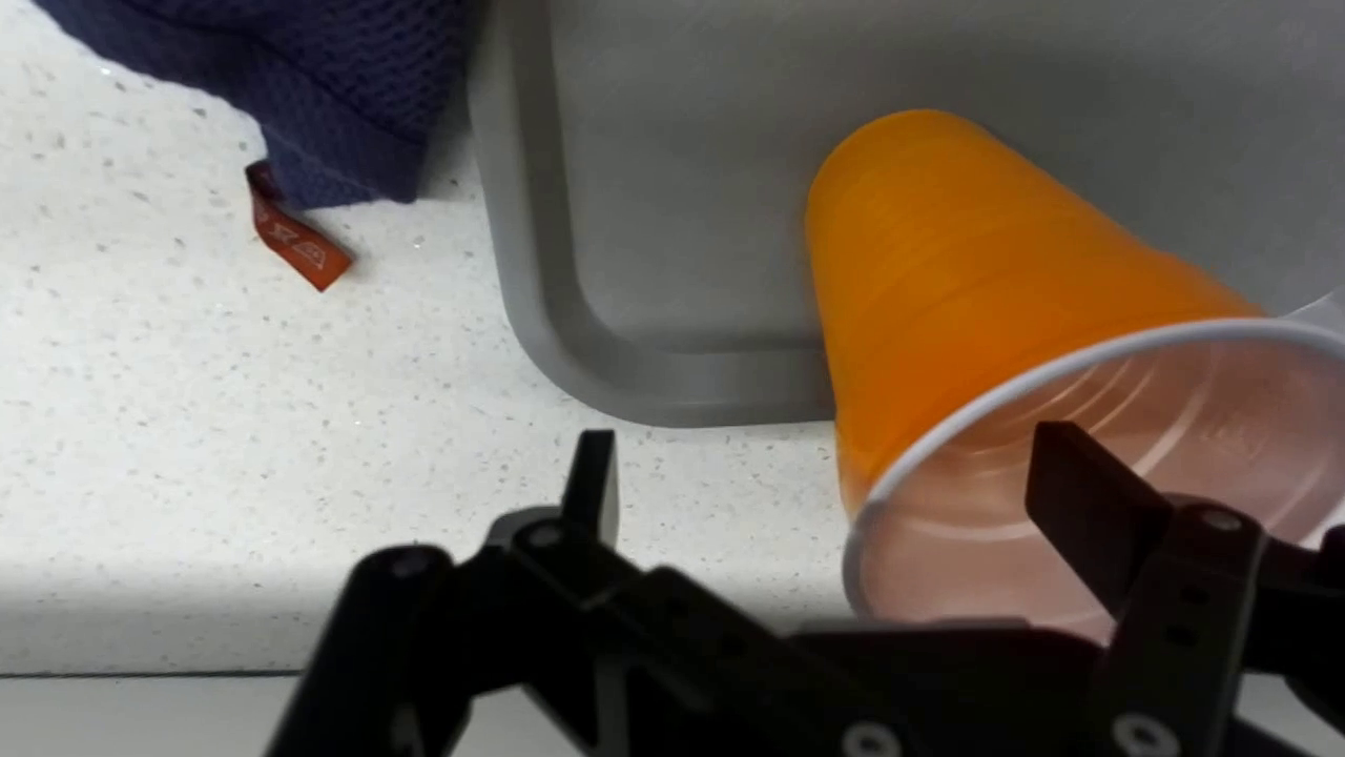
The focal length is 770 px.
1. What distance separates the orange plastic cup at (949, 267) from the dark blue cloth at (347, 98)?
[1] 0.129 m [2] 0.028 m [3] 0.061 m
[1]
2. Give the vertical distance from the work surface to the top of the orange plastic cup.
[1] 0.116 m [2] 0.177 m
[1]
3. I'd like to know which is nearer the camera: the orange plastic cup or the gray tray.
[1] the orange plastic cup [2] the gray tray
[1]
